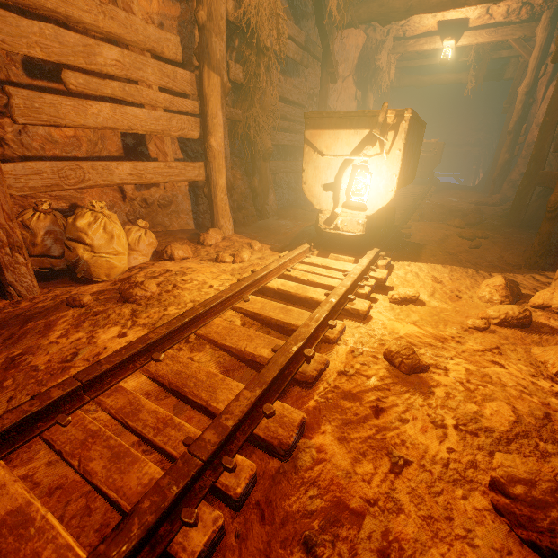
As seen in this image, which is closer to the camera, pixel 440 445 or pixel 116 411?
pixel 440 445

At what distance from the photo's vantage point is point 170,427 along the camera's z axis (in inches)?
47.0

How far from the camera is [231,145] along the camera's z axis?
4.86 metres

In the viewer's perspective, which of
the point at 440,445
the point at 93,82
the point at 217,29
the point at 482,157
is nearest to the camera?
the point at 440,445

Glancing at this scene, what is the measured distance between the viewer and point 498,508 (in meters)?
0.87

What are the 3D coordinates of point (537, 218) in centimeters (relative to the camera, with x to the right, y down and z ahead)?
(494, -114, 549)

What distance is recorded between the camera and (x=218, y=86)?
3.67 m

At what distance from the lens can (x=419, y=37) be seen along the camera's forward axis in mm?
8784

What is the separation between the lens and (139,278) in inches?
97.0

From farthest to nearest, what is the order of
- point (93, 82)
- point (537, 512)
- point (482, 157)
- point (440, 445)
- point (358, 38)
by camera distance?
point (482, 157) → point (358, 38) → point (93, 82) → point (440, 445) → point (537, 512)

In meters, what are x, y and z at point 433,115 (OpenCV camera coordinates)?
(8.65, -9.14, 16.16)

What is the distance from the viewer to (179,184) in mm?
3884

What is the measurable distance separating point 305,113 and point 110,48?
195cm

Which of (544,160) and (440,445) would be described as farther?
(544,160)

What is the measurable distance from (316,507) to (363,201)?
2.33 m

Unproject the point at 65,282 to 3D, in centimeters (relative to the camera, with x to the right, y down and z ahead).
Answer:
(-203, 4, 274)

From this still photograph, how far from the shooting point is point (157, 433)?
1164mm

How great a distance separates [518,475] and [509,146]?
390 inches

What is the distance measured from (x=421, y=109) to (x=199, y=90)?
54.0 feet

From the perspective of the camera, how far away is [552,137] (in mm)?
4897

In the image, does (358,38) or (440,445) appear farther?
(358,38)

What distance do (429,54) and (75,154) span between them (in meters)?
11.8

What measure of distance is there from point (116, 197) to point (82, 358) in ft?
9.67
